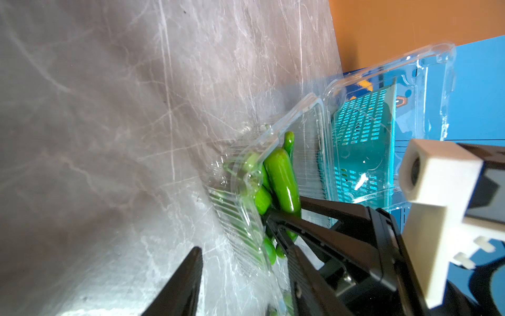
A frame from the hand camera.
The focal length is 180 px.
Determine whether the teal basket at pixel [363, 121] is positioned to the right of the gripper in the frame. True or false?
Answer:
true
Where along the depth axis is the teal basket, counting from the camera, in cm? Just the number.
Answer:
29.7
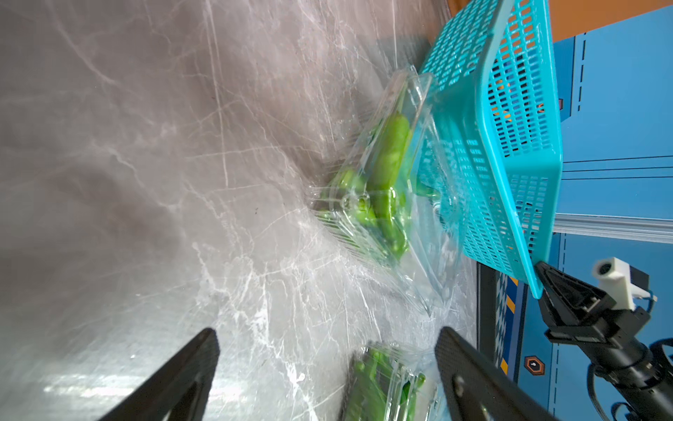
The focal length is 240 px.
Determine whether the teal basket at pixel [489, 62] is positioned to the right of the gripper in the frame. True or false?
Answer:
true
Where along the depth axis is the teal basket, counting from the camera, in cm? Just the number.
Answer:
19.5
